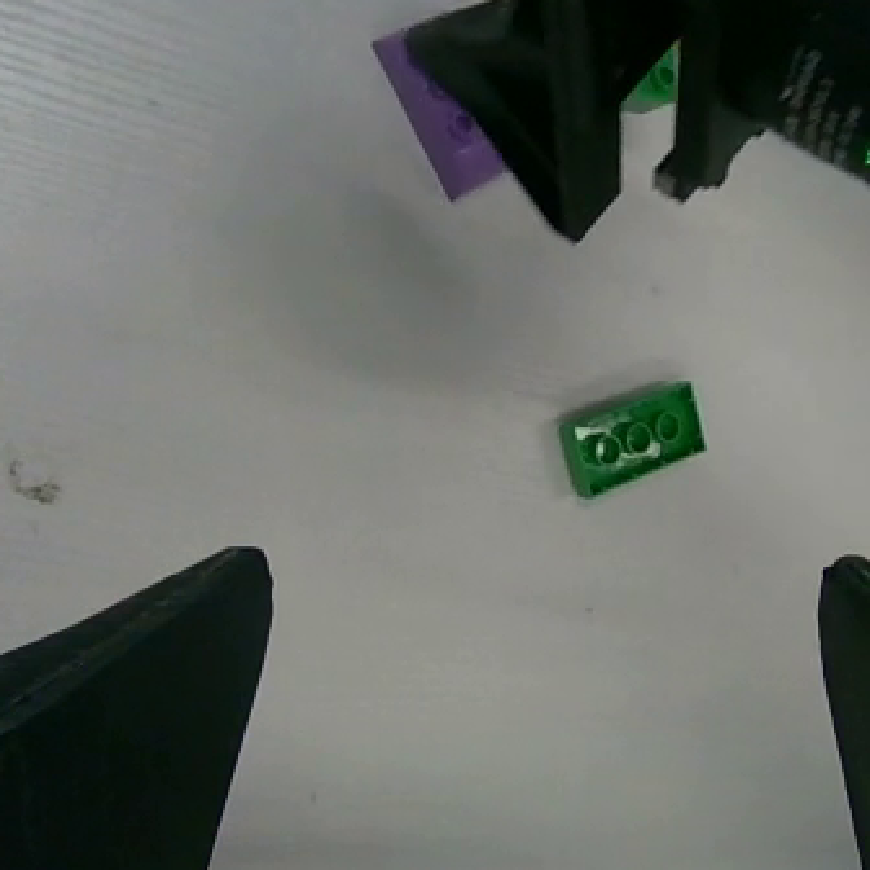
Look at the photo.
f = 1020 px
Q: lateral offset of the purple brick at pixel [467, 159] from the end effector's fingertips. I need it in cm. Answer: left 3.5 cm
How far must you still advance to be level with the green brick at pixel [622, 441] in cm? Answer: 18.8 cm
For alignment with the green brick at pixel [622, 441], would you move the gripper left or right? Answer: right
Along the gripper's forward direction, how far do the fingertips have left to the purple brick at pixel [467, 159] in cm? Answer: 23.5 cm
